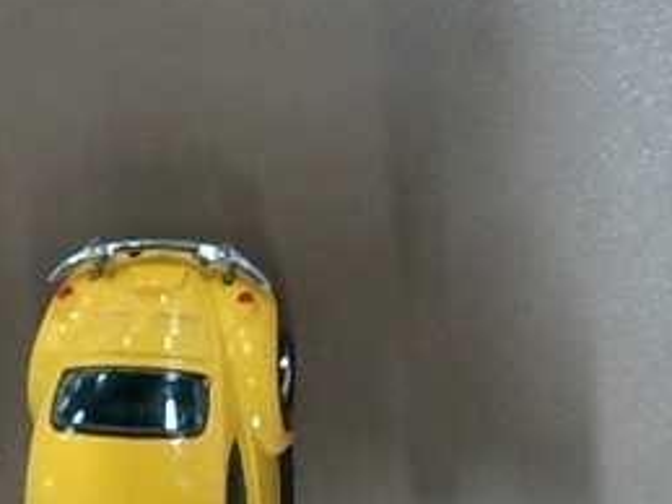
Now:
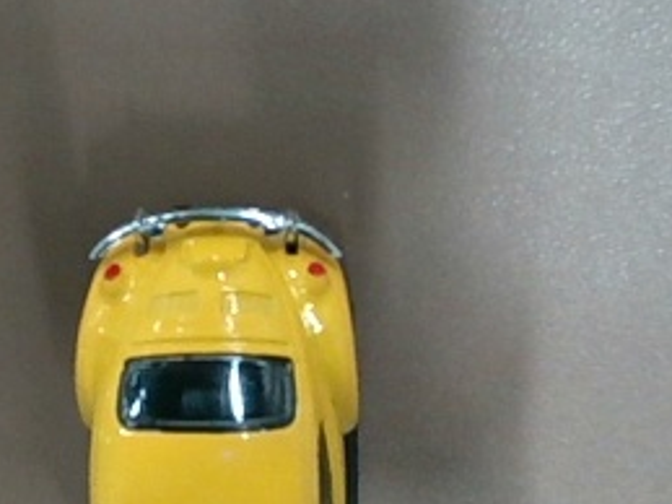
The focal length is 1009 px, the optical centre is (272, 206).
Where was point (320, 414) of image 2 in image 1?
moved
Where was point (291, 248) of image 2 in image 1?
moved
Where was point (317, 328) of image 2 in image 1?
moved
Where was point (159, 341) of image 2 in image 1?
moved
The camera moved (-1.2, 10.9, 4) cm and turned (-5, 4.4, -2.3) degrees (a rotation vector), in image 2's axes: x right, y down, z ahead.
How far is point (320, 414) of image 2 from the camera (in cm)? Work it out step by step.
Same point in image 1: it moved, so can't triangulate
Depth ≈ 15.2 cm
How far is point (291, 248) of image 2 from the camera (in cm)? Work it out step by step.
Same point in image 1: it moved, so can't triangulate
Depth ≈ 16.0 cm
